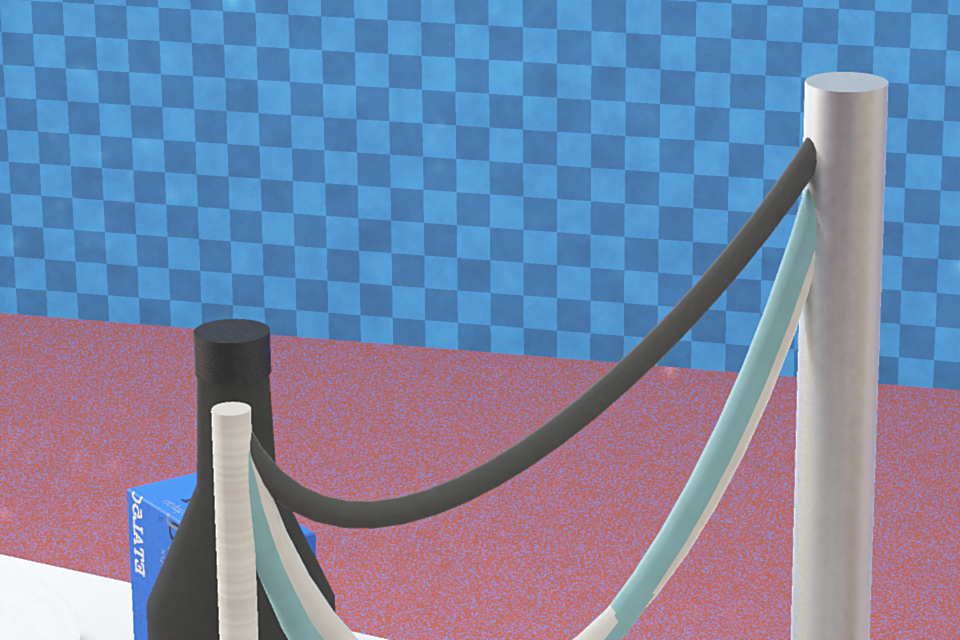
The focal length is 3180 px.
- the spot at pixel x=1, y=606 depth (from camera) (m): 1.71
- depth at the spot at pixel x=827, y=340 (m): 1.04
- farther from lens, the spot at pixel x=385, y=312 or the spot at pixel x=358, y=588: spot at pixel x=385, y=312
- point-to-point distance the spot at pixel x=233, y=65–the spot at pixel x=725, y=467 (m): 3.76
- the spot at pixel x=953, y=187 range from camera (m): 4.52
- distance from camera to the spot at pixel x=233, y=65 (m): 4.75
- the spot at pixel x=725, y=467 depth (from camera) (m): 1.05
